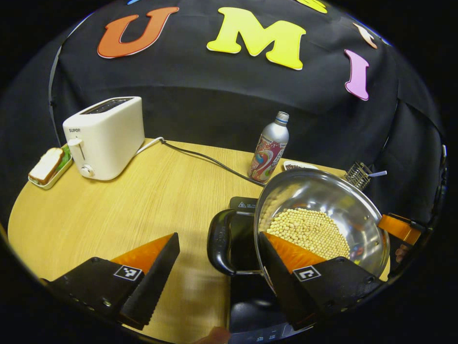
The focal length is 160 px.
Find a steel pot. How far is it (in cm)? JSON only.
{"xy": [341, 208], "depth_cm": 22.1}
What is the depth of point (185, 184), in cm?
31.6
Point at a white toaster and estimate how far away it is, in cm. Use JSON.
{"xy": [107, 137], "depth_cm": 22.4}
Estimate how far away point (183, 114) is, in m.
0.481
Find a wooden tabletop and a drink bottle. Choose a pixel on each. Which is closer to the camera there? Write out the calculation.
Wooden tabletop: at (117, 212), depth ~ 22.3 cm
Drink bottle: at (271, 148), depth ~ 29.7 cm
Depths: 22.3 < 29.7
Answer: wooden tabletop
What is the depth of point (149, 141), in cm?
42.1
